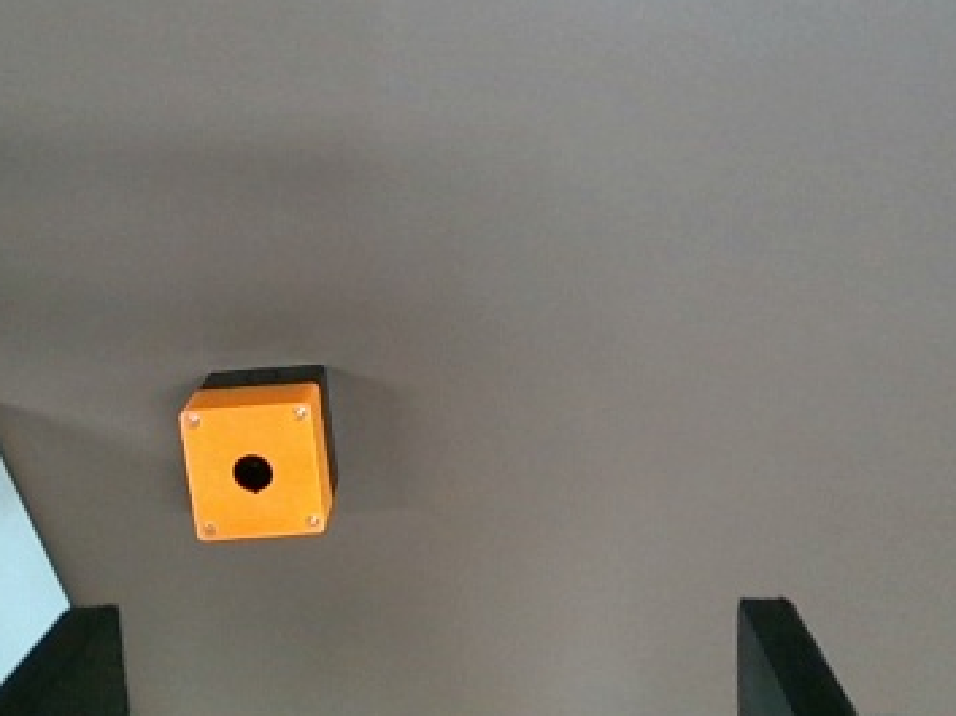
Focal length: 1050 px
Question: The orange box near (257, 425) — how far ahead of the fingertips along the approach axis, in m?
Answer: 0.399 m.

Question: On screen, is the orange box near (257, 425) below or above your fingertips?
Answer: Above.

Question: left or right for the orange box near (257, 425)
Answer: Left.

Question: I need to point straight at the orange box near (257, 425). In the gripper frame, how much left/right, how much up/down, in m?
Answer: Left 0.118 m; down 0.088 m.

